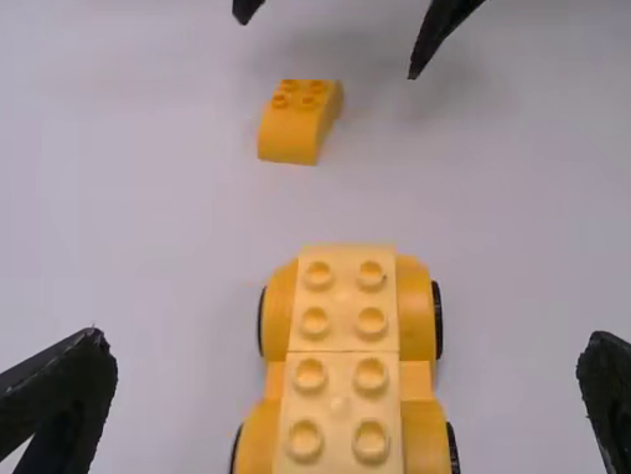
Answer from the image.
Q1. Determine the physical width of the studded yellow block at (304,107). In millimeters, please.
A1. 34 millimeters

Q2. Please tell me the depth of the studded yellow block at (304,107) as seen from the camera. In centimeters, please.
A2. 24.9 centimeters

